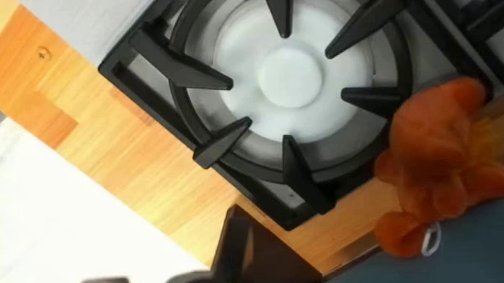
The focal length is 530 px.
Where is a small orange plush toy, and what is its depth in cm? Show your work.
Location: (444, 172)
Edges: (407, 101), (449, 218)
Size in pixels = sqrt((449 - 407)^2 + (218 - 101)^2) = 124 px
Real size: about 5.1 cm
Distance from the camera = focal length * real size / size in pixels = 530 * 5.1 / 124 = 21.8 cm
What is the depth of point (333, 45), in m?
0.228
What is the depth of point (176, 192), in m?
0.330
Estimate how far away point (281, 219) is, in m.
0.303
